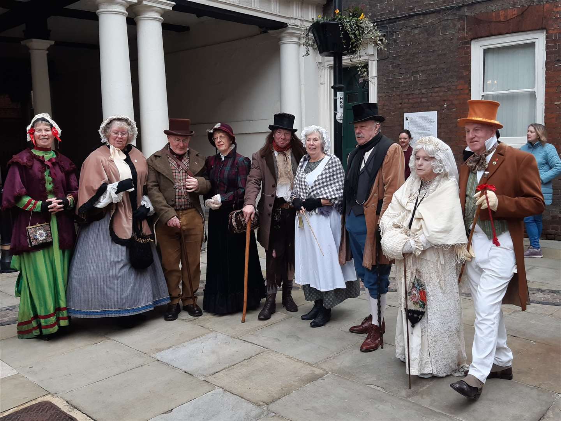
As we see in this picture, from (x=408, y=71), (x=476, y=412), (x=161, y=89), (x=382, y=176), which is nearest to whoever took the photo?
(x=476, y=412)

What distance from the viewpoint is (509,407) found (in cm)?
323

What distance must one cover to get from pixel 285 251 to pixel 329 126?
19.7 feet

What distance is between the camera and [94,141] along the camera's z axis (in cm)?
1495

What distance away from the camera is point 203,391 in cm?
358

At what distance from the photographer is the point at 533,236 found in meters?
7.30

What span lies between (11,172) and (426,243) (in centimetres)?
350

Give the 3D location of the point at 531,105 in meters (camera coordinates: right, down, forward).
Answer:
(4.04, -1.68, 8.45)

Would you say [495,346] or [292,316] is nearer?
[495,346]

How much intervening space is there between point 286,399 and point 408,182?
1.69 m

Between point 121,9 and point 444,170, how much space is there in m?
5.46

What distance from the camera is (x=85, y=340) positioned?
15.3 feet

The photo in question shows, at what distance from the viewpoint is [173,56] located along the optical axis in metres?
12.2

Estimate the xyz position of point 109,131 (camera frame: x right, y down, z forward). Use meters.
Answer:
(-1.58, -0.73, 4.87)

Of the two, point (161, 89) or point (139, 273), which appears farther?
point (161, 89)

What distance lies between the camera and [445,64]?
8953 millimetres

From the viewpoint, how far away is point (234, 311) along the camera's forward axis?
524 cm

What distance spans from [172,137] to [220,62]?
6682mm

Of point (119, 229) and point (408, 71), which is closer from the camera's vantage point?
point (119, 229)

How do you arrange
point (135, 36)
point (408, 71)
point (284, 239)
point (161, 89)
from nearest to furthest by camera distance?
point (284, 239)
point (161, 89)
point (408, 71)
point (135, 36)

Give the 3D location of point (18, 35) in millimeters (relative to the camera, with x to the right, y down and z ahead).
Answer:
(-5941, -3971, 11930)

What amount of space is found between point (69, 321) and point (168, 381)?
5.12 ft

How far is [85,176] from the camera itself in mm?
4664
